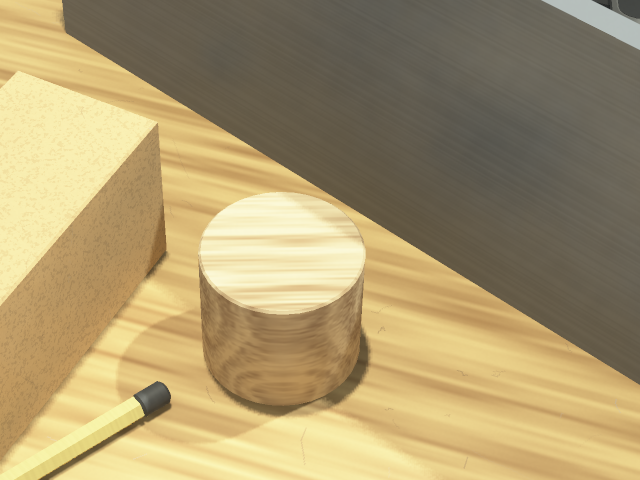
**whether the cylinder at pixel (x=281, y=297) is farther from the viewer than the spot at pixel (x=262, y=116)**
no

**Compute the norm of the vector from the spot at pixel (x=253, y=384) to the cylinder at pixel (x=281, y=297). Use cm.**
3.6 centimetres

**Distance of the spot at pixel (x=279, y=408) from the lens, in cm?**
47.9 centimetres

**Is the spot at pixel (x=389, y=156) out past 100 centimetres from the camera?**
no

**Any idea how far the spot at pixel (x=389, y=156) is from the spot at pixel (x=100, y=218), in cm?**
9.8 centimetres

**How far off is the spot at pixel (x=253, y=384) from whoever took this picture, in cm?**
47.4 centimetres

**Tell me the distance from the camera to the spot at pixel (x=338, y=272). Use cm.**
45.9 centimetres

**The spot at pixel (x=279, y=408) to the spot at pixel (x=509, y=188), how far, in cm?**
9.6 centimetres

